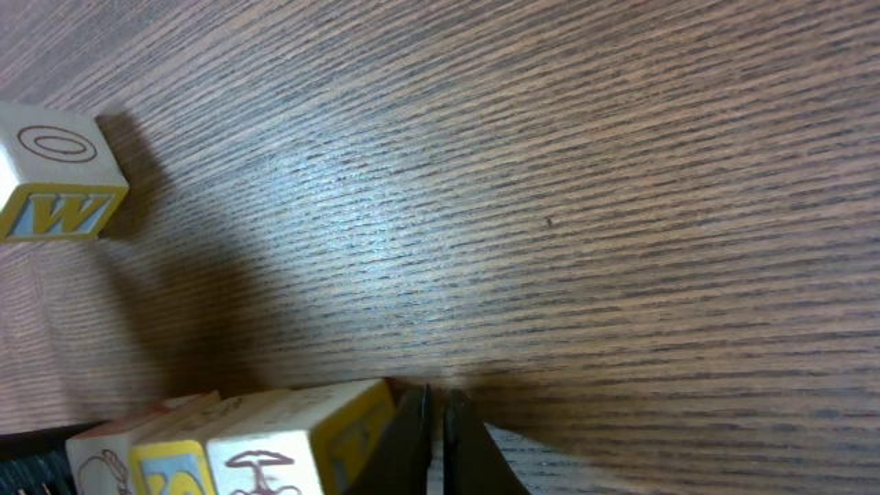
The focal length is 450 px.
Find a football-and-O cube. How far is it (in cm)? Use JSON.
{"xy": [62, 180], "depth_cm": 12.7}
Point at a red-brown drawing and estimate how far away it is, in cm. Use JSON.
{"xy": [255, 459], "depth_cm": 8.9}
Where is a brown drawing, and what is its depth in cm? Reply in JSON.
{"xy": [50, 142], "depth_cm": 13.1}
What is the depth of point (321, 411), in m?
0.09
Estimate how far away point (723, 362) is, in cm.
8.0
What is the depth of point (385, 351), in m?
0.11
